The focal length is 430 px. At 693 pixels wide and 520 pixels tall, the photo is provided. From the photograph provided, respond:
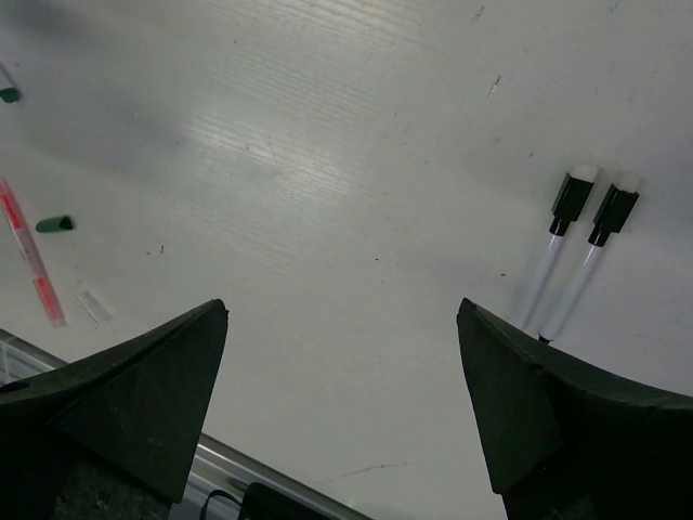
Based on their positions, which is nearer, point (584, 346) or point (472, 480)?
point (584, 346)

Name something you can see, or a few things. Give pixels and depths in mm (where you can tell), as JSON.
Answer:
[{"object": "red-pink pen", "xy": [31, 255], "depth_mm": 388}, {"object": "dark green cap", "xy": [54, 224], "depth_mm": 357}, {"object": "pale clear cap", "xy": [93, 307]}]

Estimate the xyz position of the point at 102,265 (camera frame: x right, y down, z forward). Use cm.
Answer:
(-22.0, 0.7, 36.8)

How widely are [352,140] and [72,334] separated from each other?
13.77 inches

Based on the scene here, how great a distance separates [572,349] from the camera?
0.891ft

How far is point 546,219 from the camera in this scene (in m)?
0.25

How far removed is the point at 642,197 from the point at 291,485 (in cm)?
37.3

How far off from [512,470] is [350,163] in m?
0.21

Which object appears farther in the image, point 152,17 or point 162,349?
point 152,17

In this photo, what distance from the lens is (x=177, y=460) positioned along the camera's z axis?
11.1 centimetres

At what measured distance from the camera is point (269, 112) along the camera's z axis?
272 mm

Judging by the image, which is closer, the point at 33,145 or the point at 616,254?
the point at 616,254

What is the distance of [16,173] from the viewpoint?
357 millimetres

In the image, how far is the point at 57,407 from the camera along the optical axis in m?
0.07

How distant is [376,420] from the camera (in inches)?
13.48

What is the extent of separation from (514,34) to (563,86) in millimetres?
37

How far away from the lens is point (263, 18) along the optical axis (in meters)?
0.25

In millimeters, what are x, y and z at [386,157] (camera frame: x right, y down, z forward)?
(19, -61, 261)
